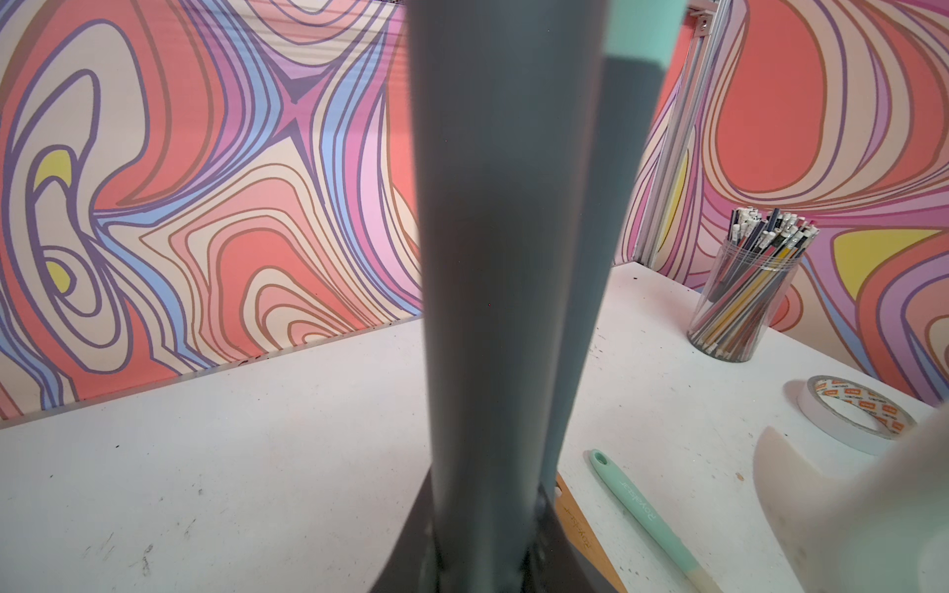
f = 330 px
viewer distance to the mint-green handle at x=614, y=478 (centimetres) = 31
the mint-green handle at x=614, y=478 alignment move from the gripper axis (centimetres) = right 13, down 20
